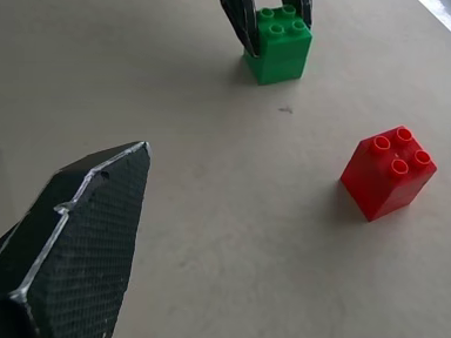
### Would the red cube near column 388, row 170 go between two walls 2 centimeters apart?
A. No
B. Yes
A

